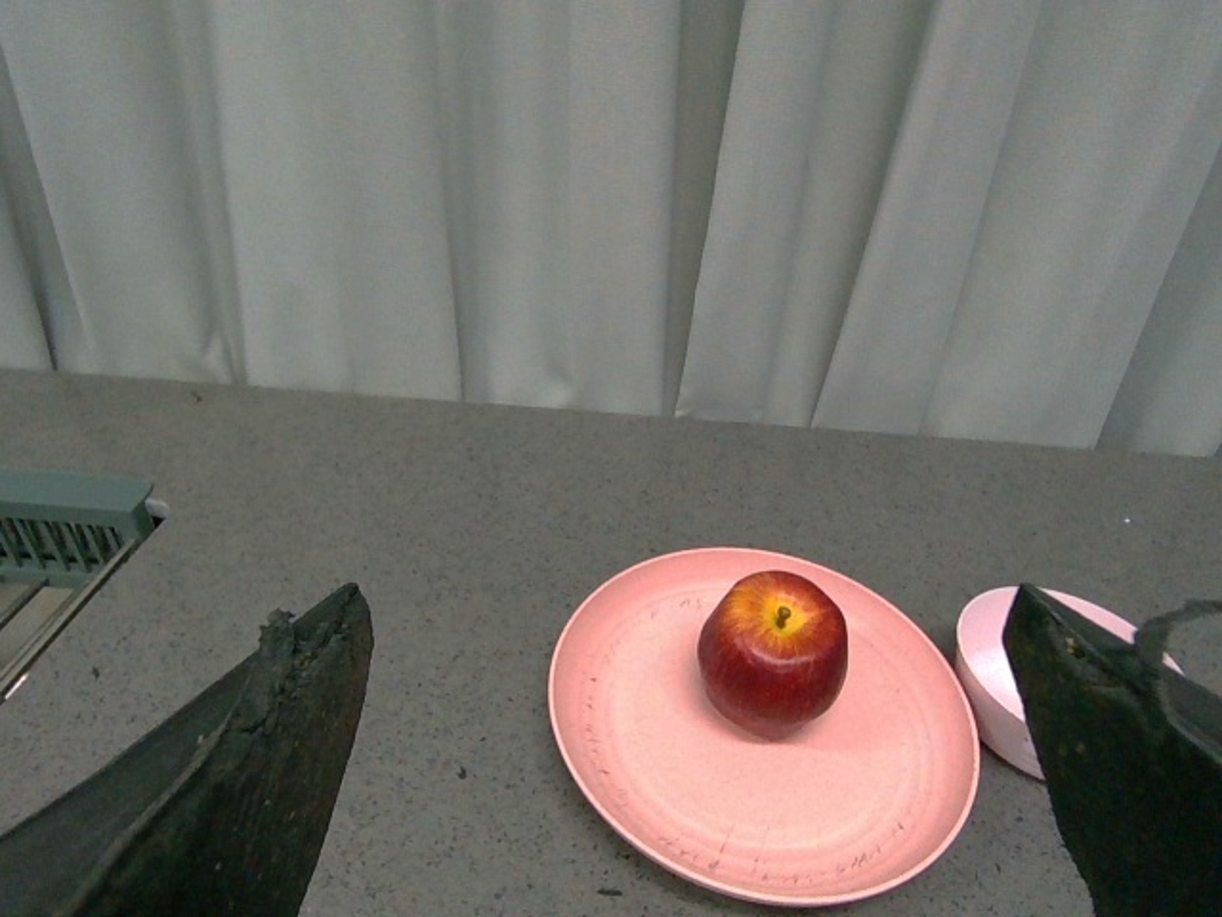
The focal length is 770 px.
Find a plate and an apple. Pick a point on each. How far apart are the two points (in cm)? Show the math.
Plate: pixel (833, 812), depth ≈ 38.2 cm
Apple: pixel (774, 639), depth ≈ 38.5 cm
Difference across the image ≈ 9.2 cm
Depth difference = 38.5 - 38.2 = 0.3 cm
Straight-line distance = sqrt(difference across the image^2 + depth difference^2) = sqrt(9.2^2 + 0.3^2) = 9.2 cm
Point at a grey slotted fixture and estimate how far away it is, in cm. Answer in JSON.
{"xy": [69, 526], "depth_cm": 58.3}
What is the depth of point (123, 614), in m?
0.48
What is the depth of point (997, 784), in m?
0.41
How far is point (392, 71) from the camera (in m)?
0.57
